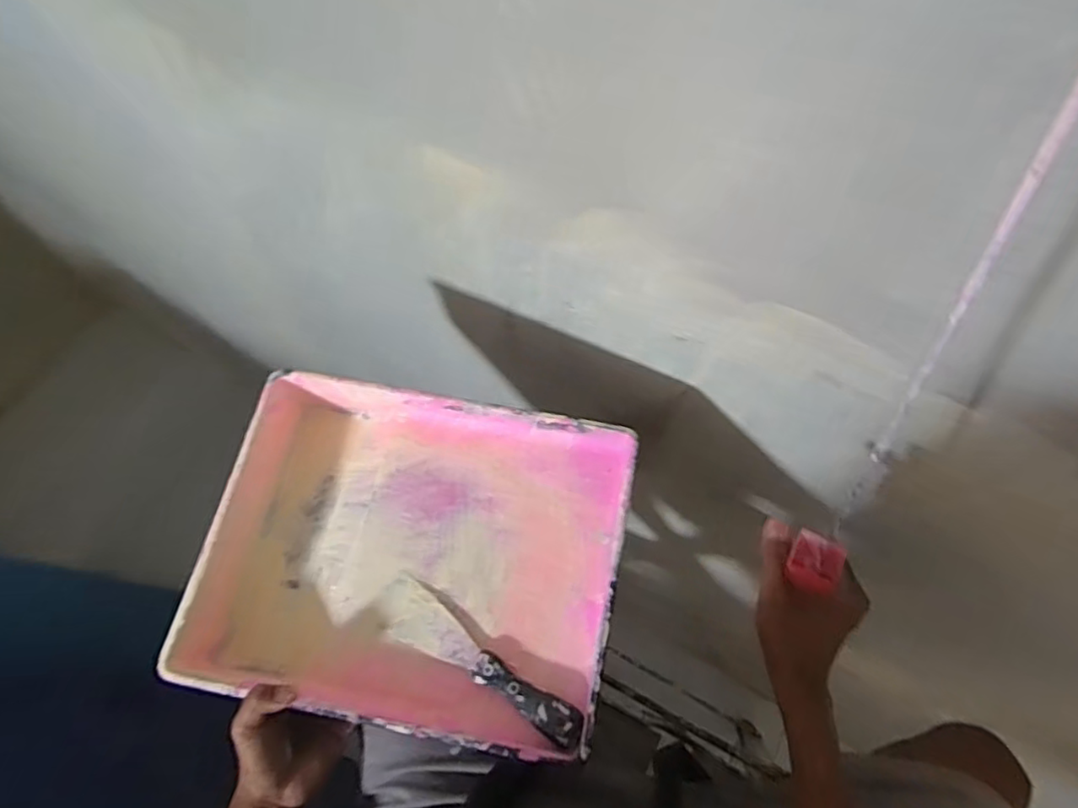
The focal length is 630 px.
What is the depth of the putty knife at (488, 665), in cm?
52.8
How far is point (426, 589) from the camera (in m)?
0.536
